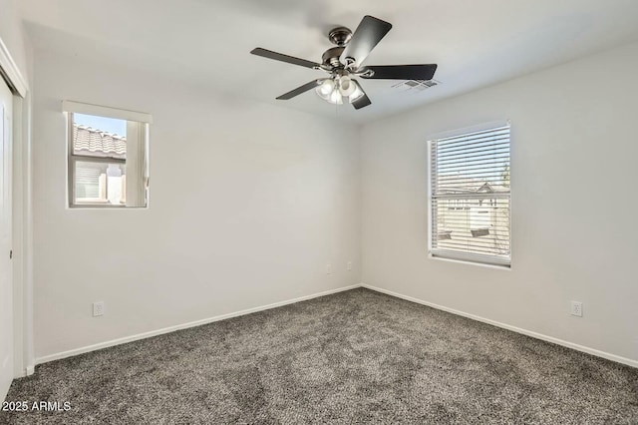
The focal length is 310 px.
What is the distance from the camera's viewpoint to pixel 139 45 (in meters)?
2.48

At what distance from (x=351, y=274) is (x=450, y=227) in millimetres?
1676

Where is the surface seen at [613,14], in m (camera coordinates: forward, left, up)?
(2.09, -1.96, 1.32)

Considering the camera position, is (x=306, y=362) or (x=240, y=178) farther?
(x=240, y=178)

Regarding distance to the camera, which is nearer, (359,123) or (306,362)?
(306,362)

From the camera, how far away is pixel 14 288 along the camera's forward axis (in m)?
2.25

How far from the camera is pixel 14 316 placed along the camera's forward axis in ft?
7.45

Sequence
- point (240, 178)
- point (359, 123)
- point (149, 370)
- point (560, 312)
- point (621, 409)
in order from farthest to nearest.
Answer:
point (359, 123), point (240, 178), point (560, 312), point (149, 370), point (621, 409)

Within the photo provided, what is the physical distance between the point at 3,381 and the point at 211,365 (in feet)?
4.18

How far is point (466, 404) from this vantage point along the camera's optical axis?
6.56 ft

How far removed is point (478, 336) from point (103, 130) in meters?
4.07

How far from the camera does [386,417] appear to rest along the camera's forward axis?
1873 mm

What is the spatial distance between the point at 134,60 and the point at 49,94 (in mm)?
728

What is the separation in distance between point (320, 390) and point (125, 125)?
9.64ft

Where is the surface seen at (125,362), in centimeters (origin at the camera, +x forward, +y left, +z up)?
(254, 157, -122)

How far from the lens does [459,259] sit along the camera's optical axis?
3709mm

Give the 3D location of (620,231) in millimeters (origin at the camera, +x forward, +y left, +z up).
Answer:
(2535, -2437, -157)

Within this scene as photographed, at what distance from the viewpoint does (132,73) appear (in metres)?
2.94

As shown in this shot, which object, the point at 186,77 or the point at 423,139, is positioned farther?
the point at 423,139

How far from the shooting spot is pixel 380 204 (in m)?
4.57

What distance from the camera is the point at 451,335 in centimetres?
306

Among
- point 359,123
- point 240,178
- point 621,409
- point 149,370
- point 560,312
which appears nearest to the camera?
point 621,409

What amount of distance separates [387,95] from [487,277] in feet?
7.55
